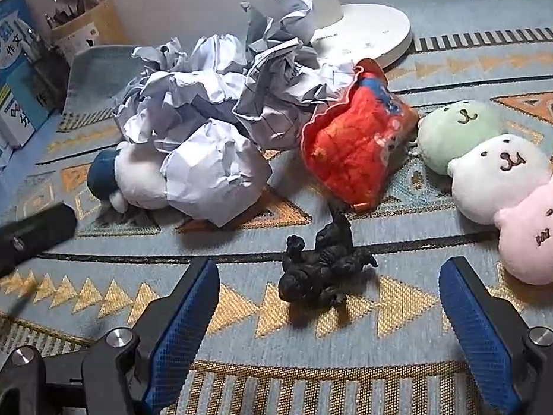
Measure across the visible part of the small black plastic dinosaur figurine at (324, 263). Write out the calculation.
Real size ≈ 3.9 cm
Edges: (278, 294), (353, 244)
Apparent size = √((353 - 278)² + (294 - 244)²) = 90 px
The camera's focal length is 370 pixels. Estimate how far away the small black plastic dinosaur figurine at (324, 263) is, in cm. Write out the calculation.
Distance = focal length · real size / apparent size = 370 · 3.9 / 90 = 16.0 cm
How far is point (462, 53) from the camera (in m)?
0.280
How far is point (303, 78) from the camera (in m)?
0.184
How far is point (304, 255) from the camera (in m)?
0.158
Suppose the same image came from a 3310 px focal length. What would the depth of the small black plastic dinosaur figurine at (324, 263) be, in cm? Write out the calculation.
Distance = focal length · real size / apparent size = 3310 · 3.9 / 90 = 143.4 cm
